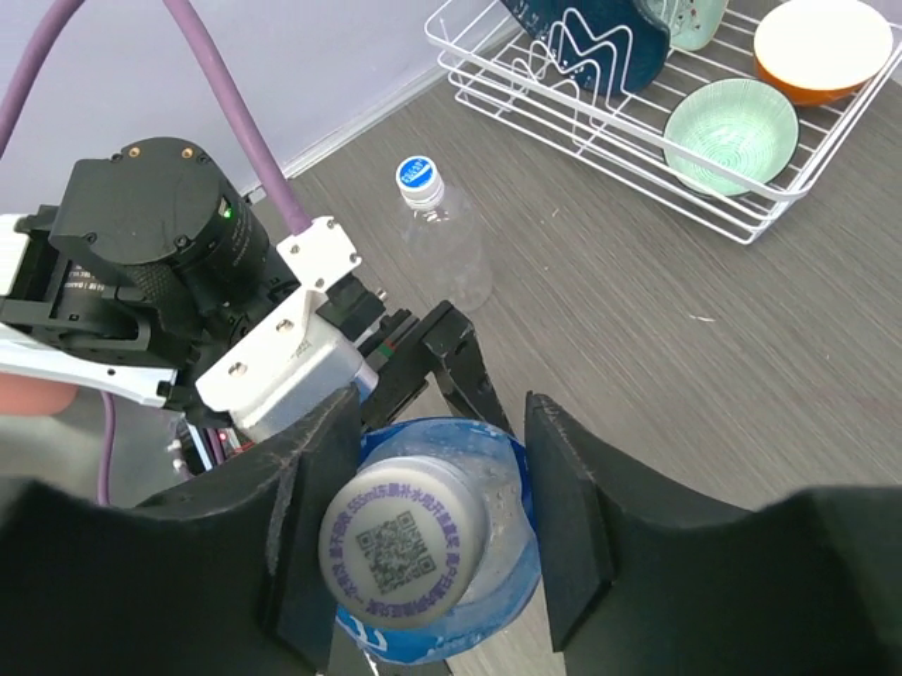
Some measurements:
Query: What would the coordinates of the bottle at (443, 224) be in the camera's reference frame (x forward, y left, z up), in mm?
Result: (427, 8, 87)
